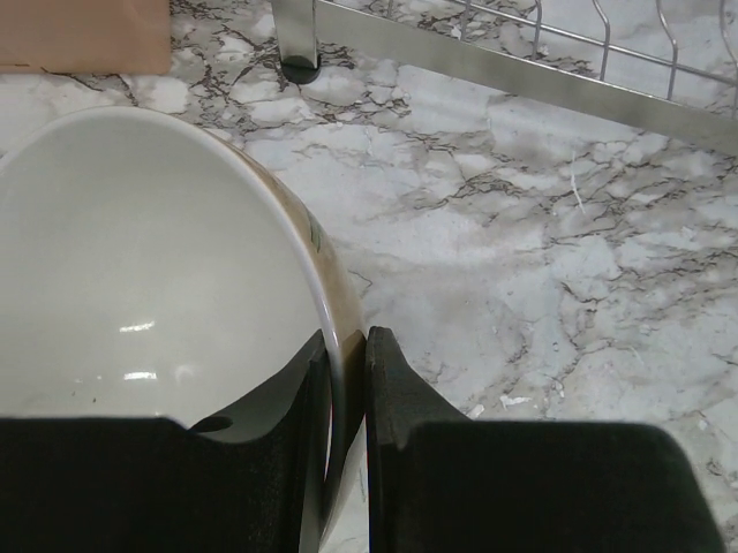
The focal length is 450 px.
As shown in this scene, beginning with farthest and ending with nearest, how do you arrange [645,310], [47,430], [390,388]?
[645,310] > [390,388] > [47,430]

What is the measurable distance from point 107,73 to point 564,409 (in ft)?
1.069

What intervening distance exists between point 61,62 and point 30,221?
0.107 m

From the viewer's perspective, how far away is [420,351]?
26.4 centimetres

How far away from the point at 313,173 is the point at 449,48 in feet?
0.350

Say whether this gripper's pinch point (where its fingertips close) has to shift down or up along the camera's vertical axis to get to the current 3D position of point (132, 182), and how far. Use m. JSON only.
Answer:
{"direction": "up", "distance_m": 0.059}

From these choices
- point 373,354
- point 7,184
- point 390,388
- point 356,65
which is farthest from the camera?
point 356,65

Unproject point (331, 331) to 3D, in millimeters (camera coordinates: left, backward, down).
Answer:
(11, -120, 13)

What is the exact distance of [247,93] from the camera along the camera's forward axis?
25.4cm

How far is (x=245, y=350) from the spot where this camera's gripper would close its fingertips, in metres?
0.063

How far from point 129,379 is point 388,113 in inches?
7.67

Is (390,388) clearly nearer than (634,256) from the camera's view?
Yes

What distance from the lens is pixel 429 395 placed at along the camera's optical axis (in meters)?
0.090

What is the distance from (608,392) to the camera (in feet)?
0.912

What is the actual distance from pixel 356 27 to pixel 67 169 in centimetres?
15.9

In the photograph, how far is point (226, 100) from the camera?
0.829ft

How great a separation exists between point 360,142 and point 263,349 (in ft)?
0.452

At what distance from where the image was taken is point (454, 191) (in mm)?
268

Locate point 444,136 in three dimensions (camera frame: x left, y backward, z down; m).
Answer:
(-0.042, -0.268, -0.087)

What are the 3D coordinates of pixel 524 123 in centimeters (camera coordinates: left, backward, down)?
(-9.2, -27.4, -9.7)

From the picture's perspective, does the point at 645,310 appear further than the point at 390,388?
Yes

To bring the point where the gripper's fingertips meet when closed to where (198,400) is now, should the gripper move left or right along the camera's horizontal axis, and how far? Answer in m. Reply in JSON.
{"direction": "left", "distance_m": 0.068}

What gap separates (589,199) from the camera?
278 millimetres

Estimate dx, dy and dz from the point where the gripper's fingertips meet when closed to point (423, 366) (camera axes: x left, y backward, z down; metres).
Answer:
(-0.037, -0.116, 0.031)

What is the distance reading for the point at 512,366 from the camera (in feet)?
0.889

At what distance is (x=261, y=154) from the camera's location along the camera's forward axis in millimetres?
255
